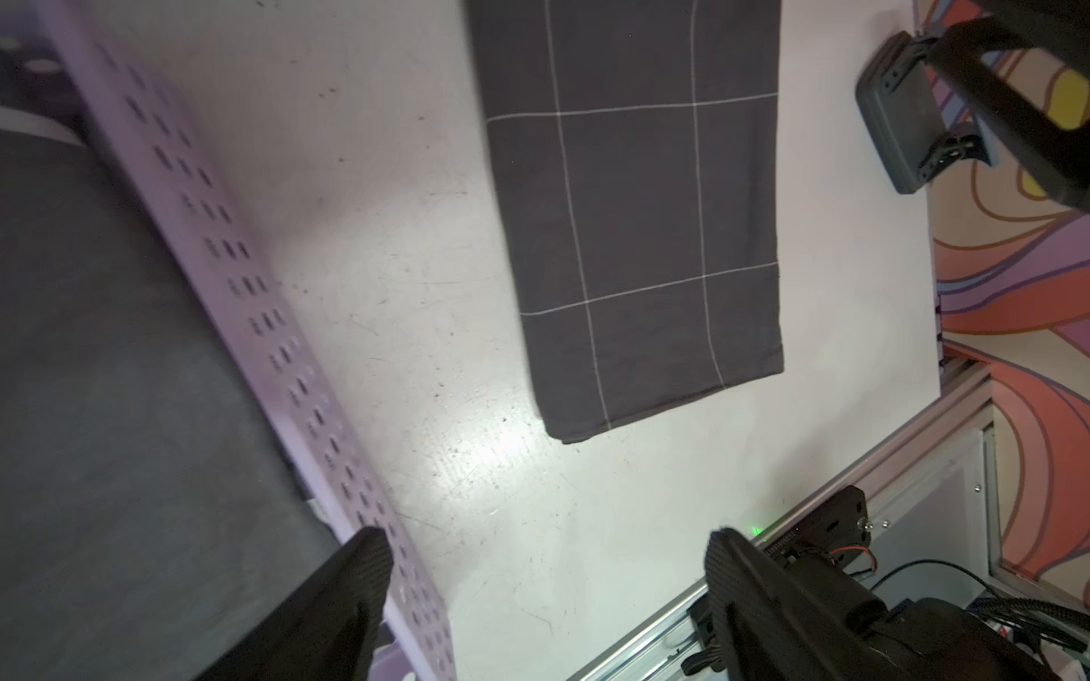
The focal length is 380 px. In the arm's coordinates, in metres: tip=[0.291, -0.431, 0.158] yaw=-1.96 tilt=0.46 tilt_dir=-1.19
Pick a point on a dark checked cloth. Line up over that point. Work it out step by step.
Dark checked cloth: pixel (630, 91)
Where the gripper would land: (465, 389)
Error right in the image ≈ 0.101 m
Error up in the image ≈ 0.163 m
Image right, in the arm's axes = (cos(yaw), sin(yaw)) = (cos(-1.96), sin(-1.96)) = (-0.379, -0.925)
Image up, in the arm's axes = (-sin(yaw), cos(yaw)) = (0.925, -0.379)
Move = error right × image right + error up × image up = 0.101 × (-0.379, -0.925) + 0.163 × (0.925, -0.379) = (0.112, -0.155) m
Goal = tip + move = (0.291, -0.431) + (0.112, -0.155) = (0.403, -0.586) m
Length of the move = √(0.112² + (-0.155)²) = 0.191 m
Lined up before the move (within 0.02 m)? 0.191 ≥ 0.02, so no
